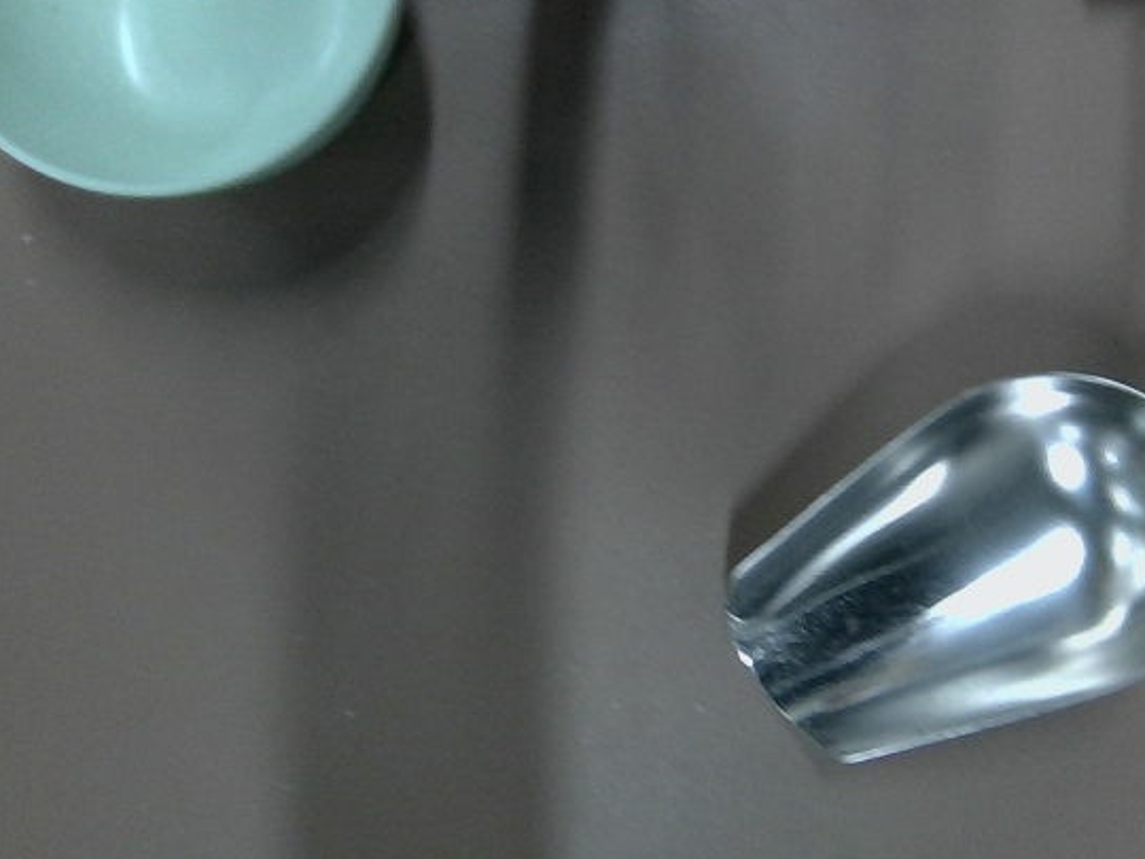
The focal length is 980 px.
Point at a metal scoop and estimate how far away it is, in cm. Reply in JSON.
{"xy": [1025, 556], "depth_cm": 29.2}
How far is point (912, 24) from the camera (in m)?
0.31
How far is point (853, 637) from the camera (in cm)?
30.1
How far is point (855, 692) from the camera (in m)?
0.30
